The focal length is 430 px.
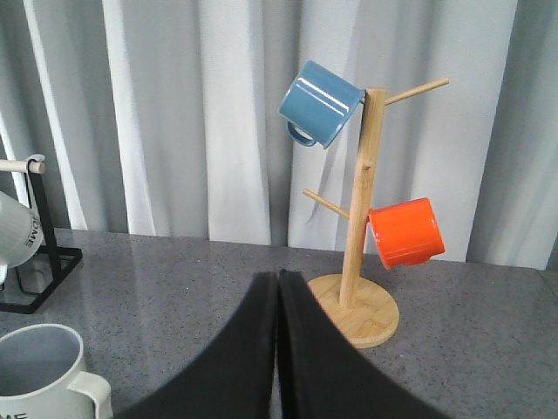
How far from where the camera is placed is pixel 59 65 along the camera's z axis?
60.6cm

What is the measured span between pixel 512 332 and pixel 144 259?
0.514 m

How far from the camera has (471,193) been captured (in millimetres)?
613

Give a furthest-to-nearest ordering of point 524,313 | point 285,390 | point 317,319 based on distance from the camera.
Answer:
point 524,313, point 317,319, point 285,390

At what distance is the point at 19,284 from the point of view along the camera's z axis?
0.574m

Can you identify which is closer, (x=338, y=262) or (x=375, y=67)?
(x=375, y=67)

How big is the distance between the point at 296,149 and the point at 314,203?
89 mm

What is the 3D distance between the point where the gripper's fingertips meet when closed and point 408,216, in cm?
39.5

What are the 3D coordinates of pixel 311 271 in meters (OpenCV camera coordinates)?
(0.053, 0.107, 0.643)

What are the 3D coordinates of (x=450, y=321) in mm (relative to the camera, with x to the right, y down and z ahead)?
(223, 156, 554)

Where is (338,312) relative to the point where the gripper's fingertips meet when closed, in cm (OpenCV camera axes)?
(7.6, 11.1, 42.7)

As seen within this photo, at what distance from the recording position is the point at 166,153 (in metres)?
0.673

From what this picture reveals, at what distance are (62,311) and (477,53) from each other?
0.607 m

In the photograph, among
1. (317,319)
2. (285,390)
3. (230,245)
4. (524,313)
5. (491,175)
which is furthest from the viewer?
(230,245)

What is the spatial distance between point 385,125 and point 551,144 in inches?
8.42

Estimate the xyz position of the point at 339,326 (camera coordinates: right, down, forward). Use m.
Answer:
(0.077, 0.154, 0.524)

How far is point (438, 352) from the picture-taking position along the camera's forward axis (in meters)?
0.507

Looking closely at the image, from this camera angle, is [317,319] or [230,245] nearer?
[317,319]

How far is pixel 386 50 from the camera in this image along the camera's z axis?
1.853 ft

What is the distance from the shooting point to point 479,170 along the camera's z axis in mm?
595

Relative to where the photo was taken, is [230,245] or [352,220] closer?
[352,220]

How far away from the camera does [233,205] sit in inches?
27.10

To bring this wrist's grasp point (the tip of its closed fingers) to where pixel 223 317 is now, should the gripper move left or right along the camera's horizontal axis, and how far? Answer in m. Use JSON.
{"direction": "left", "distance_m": 0.070}

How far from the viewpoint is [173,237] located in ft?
2.348

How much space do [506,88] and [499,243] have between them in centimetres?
23.8

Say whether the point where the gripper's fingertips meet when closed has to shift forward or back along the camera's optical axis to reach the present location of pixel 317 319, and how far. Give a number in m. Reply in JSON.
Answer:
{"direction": "back", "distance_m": 0.031}

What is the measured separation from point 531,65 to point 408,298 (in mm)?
339
